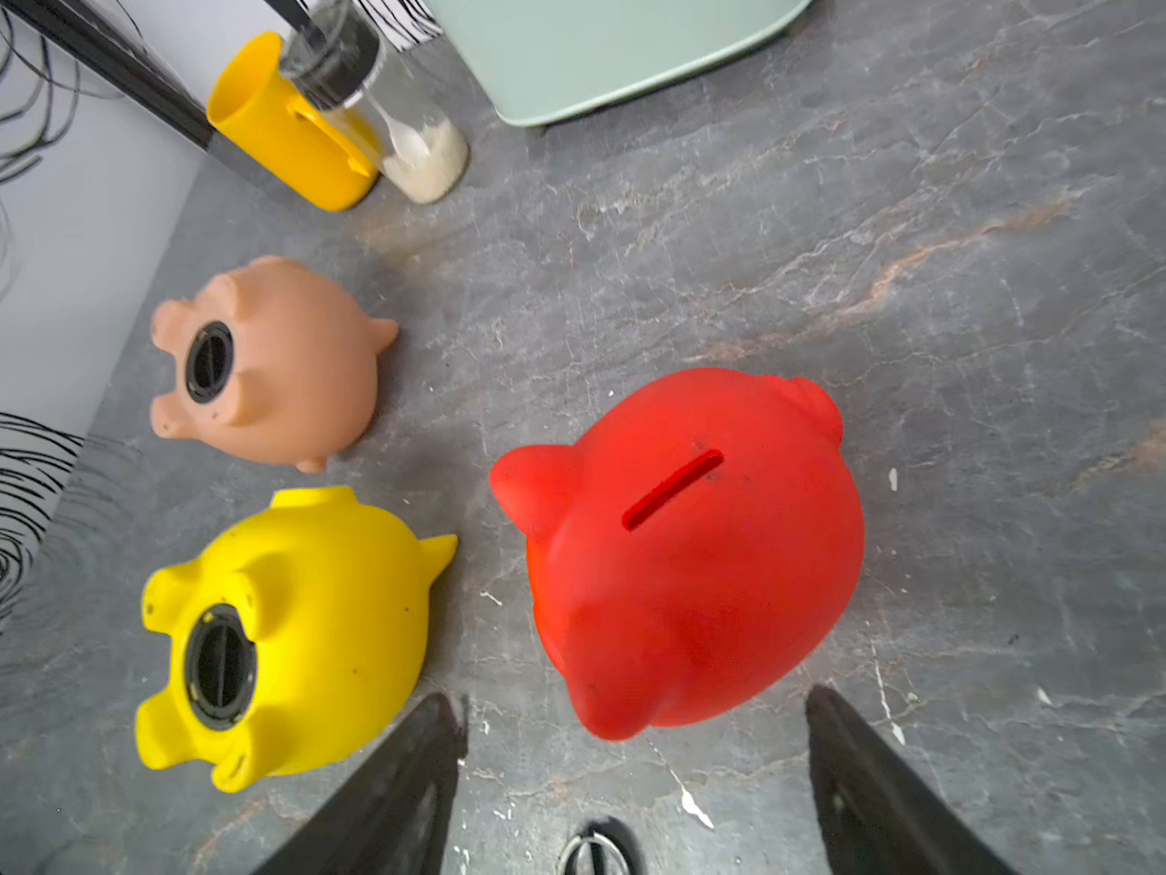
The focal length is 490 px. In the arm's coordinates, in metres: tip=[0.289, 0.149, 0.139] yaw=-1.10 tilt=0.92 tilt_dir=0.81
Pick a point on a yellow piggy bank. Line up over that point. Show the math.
Yellow piggy bank: pixel (291, 615)
Spot straight below the gripper: (688, 699)
Error right in the picture ≈ -0.162 m
Error up in the picture ≈ 0.022 m
Picture right, in the arm's axes = (cos(yaw), sin(yaw)) = (cos(-1.10), sin(-1.10)) = (0.454, -0.891)
Picture up, in the arm's axes = (-sin(yaw), cos(yaw)) = (0.891, 0.454)
Move = error right * picture right + error up * picture up = -0.162 * (0.454, -0.891) + 0.022 * (0.891, 0.454) = (-0.054, 0.154) m
Target = tip + move = (0.289, 0.149) + (-0.054, 0.154) = (0.235, 0.303) m
Distance to move = sqrt((-0.054)^2 + 0.154^2) = 0.163 m
Lined up already (within 0.02 m)? 0.163 >= 0.02, so no
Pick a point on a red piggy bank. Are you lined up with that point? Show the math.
Red piggy bank: pixel (690, 523)
Spot straight below the gripper: (688, 699)
Error right in the picture ≈ 0.006 m
Error up in the picture ≈ 0.040 m
Picture right, in the arm's axes = (cos(yaw), sin(yaw)) = (cos(-1.10), sin(-1.10)) = (0.454, -0.891)
Picture up, in the arm's axes = (-sin(yaw), cos(yaw)) = (0.891, 0.454)
Move = error right * picture right + error up * picture up = 0.006 * (0.454, -0.891) + 0.040 * (0.891, 0.454) = (0.038, 0.013) m
Target = tip + move = (0.289, 0.149) + (0.038, 0.013) = (0.327, 0.162) m
Distance to move = sqrt(0.038^2 + 0.013^2) = 0.040 m
Lined up (within 0.02 m)? 0.040 >= 0.02, so no
